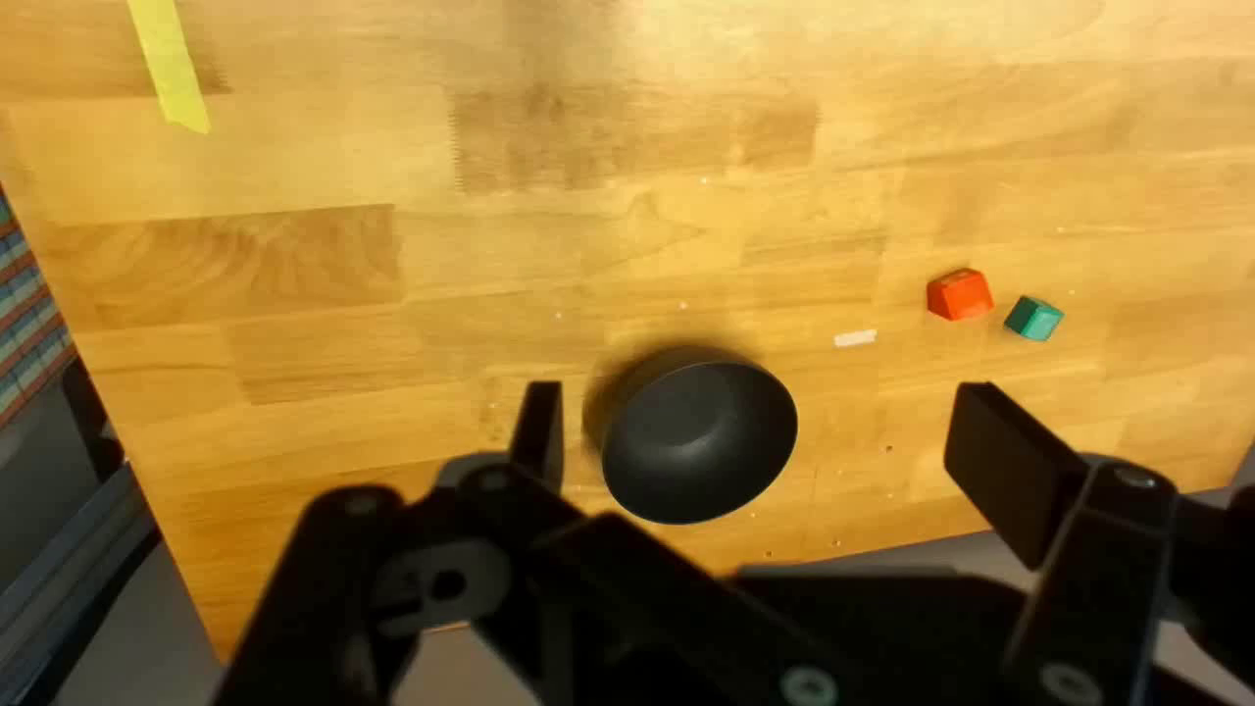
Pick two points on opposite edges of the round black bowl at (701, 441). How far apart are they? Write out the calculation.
Actual span ≈ 17.4 cm
Edges: (603, 476), (795, 407)
Span in the image = √((795 − 603)² + (476 − 407)²) = 204 px
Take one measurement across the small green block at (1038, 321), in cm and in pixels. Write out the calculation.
Actual span ≈ 4.2 cm
Edges: (1013, 308), (1054, 330)
Span in the image = √((1054 − 1013)² + (330 − 308)²) = 47 px
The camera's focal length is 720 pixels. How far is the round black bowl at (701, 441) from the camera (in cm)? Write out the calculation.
Distance from the camera = focal length × actual span ÷ span in the image = 720 × 17.4 ÷ 204 = 61.4 cm
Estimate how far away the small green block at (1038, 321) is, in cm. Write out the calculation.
Distance from the camera = focal length × actual span ÷ span in the image = 720 × 4.2 ÷ 47 = 64.3 cm
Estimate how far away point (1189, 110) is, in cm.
60.9
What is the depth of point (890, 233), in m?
0.599
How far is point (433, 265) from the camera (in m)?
0.527
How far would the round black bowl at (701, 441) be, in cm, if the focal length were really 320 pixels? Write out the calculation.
Distance from the camera = focal length × actual span ÷ span in the image = 320 × 17.4 ÷ 204 = 27.3 cm
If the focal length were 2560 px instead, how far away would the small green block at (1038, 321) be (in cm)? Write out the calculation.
Distance from the camera = focal length × actual span ÷ span in the image = 2560 × 4.2 ÷ 47 = 228.8 cm
